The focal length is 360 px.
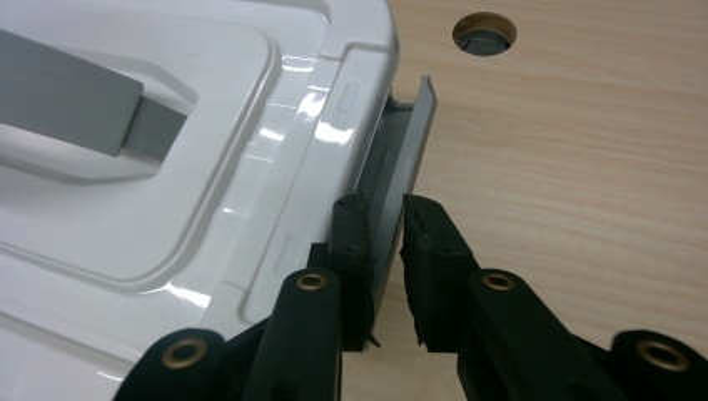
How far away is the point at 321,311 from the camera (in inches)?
2.50

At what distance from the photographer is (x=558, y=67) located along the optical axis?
26.8 centimetres

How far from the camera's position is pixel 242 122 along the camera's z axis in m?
0.167

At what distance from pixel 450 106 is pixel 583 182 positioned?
10.3cm

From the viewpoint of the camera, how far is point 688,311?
0.192 meters

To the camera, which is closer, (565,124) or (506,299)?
(506,299)

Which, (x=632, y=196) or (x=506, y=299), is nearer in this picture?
(x=506, y=299)

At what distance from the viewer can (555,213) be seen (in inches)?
8.82

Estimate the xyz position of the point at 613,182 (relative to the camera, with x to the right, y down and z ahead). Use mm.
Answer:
(163, -11, 225)

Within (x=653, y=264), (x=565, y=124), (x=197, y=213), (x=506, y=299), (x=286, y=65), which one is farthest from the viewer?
(x=565, y=124)

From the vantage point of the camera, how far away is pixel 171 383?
0.052m

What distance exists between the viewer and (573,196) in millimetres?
226

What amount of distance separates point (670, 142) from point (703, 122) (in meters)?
0.027

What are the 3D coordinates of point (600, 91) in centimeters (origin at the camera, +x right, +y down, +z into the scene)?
(17.5, -7.7, 25.5)

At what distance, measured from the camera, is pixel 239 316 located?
3.91 inches

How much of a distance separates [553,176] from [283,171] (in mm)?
185

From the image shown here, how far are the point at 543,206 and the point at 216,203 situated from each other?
0.630 feet

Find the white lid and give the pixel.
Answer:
[167, 167]

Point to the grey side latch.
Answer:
[409,132]
